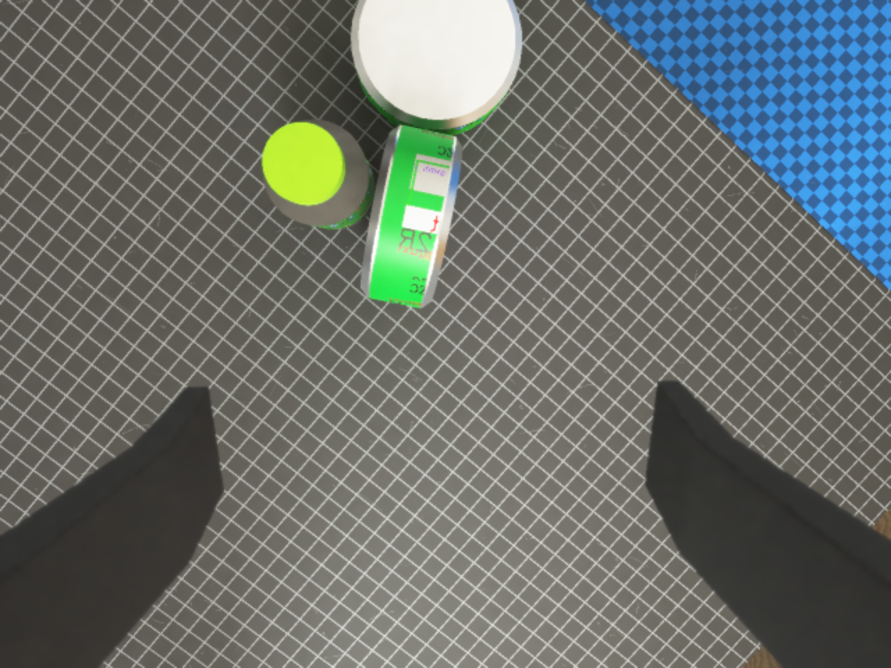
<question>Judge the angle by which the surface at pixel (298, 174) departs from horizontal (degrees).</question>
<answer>0</answer>
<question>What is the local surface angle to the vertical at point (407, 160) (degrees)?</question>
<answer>57</answer>
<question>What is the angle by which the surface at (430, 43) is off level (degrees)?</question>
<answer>0</answer>
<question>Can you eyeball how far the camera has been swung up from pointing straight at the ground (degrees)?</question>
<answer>8</answer>
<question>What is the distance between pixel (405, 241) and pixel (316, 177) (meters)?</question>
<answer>0.05</answer>
